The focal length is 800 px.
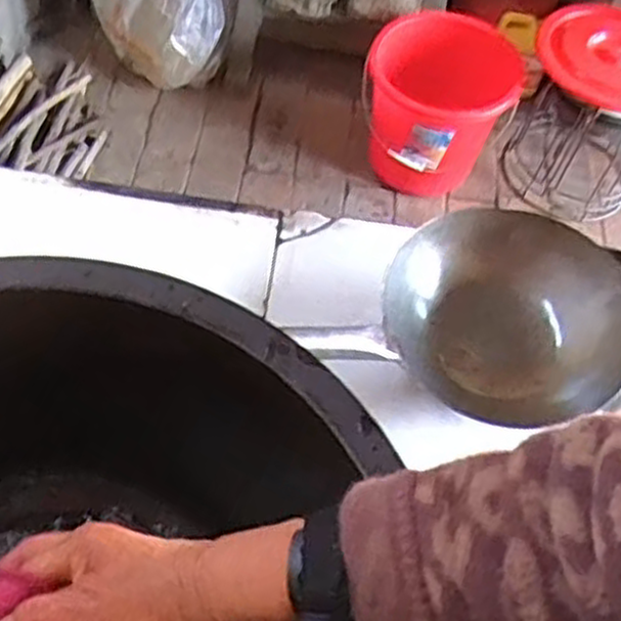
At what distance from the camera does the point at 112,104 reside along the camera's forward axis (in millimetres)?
1672

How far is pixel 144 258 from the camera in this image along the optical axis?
2.529 ft

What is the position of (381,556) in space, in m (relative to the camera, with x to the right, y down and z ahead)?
(0.033, 0.115, 0.385)

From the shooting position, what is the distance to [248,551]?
0.421m

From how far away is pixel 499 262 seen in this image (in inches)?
27.76

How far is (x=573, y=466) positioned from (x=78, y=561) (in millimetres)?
258

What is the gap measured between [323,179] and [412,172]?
187 mm

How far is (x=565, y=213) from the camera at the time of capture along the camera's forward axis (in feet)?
5.451

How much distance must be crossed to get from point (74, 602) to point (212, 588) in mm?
71

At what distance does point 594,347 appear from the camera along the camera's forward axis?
26.39 inches

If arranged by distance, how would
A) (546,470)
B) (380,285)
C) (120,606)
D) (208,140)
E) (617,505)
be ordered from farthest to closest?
(208,140) > (380,285) > (120,606) > (546,470) > (617,505)

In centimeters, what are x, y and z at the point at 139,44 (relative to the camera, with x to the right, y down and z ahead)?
(-36.0, -56.1, 164.0)

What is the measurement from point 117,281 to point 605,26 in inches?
47.90

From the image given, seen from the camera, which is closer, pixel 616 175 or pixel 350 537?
pixel 350 537

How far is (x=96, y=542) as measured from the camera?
1.440 ft

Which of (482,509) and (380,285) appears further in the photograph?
(380,285)

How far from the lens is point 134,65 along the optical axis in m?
1.703

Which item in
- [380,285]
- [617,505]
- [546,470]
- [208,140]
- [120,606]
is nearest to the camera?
[617,505]

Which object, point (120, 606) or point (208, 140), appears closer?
point (120, 606)

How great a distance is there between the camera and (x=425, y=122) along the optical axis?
147.4cm

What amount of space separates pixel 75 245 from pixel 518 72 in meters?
1.121

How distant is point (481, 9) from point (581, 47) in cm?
47.9

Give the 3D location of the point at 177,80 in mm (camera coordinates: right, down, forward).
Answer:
(-286, -496, 1685)
